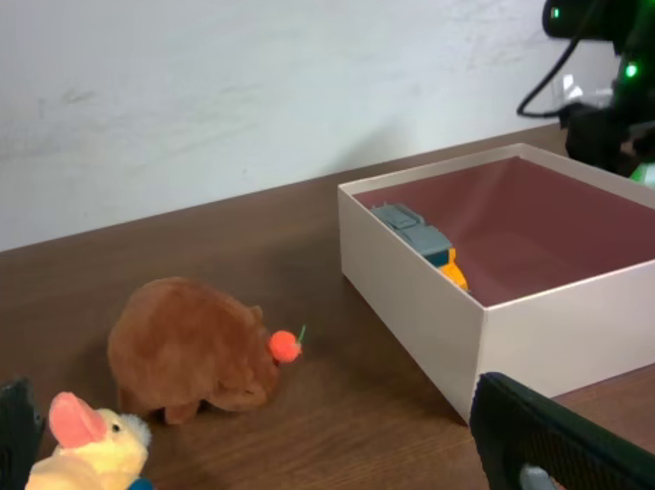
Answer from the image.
estimated width of the brown plush located at [189, 337]: 0.104 meters
distance the yellow plush located at [97, 459] to the brown plush located at [189, 337]: 0.082 meters
closer to camera (the yellow plush located at [97, 459] vs the brown plush located at [189, 337]): the yellow plush
